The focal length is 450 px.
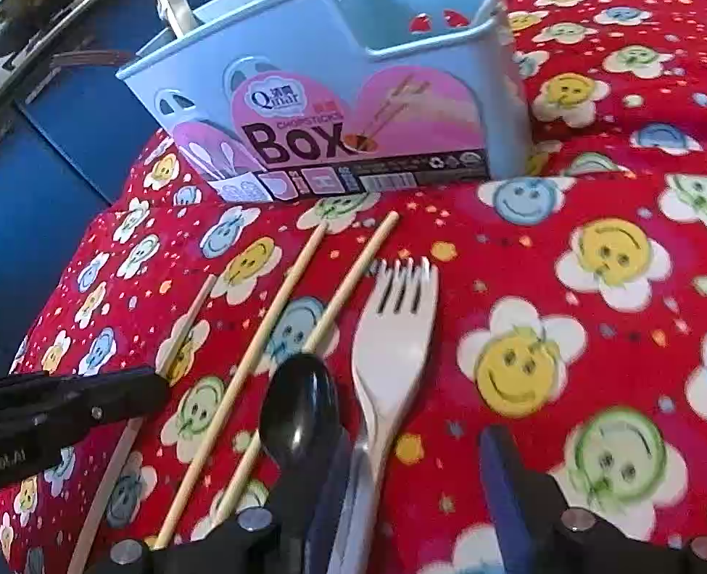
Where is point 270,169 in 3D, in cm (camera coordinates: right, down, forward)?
(-4.4, -6.1, 22.3)

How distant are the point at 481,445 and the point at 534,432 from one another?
19 mm

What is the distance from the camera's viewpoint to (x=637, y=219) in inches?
5.34

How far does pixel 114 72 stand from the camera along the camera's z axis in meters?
0.599

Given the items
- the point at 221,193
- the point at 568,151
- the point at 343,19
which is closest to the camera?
the point at 343,19

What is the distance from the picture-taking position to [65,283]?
0.335m

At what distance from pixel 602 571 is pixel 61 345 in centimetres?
35.0

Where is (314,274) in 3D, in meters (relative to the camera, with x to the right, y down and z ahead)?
(-0.016, -0.005, 0.187)

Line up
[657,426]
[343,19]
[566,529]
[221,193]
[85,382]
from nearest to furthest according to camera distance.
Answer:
1. [566,529]
2. [657,426]
3. [343,19]
4. [85,382]
5. [221,193]

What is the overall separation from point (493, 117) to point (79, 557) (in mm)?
276

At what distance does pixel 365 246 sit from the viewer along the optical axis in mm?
184

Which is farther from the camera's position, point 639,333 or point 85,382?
point 85,382

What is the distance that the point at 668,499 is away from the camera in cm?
8.4

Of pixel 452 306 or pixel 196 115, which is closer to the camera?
pixel 452 306

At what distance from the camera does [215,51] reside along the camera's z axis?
163 mm

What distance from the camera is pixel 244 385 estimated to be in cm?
17.2

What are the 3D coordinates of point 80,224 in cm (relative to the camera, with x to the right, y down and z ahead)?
(-50.1, -12.2, 69.6)

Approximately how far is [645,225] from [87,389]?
0.229m

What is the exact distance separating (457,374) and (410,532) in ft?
0.169

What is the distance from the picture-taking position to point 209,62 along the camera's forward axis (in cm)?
16.9

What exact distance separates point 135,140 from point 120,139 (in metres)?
0.029

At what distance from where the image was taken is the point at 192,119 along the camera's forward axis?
0.207 m

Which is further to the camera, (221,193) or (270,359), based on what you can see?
(221,193)
